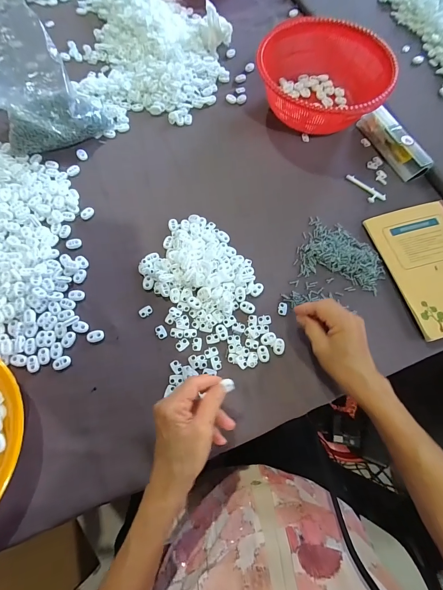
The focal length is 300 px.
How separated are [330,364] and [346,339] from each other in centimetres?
3.6

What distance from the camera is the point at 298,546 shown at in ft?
0.87

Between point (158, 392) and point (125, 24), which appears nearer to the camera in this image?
point (158, 392)

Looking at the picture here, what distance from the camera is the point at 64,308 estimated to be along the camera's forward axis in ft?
1.40

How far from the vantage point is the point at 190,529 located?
0.34 metres

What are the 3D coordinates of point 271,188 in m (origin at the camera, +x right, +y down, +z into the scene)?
(0.086, -0.185, 0.516)

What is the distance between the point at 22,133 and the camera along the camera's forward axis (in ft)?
1.65

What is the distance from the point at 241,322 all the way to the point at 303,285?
0.11 metres

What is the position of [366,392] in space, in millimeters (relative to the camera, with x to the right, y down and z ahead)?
(160, 107, 328)

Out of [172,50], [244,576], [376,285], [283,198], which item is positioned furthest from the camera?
[172,50]

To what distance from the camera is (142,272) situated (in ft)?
1.47

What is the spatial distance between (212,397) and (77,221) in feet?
1.17

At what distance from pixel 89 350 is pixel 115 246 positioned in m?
0.17

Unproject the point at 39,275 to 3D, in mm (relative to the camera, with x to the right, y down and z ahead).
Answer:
(-266, -29, 435)

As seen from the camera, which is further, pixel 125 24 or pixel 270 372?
pixel 125 24

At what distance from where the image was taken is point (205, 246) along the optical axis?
0.46 metres

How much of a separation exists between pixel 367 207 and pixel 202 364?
38.5 centimetres

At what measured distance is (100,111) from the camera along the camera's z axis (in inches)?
21.02

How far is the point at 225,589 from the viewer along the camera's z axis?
0.25 m

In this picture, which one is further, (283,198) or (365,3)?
(365,3)

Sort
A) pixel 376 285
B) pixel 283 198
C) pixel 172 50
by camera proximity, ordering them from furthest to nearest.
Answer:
pixel 172 50 → pixel 283 198 → pixel 376 285

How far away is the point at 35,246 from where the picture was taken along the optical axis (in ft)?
1.49

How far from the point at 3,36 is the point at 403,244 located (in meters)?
0.70
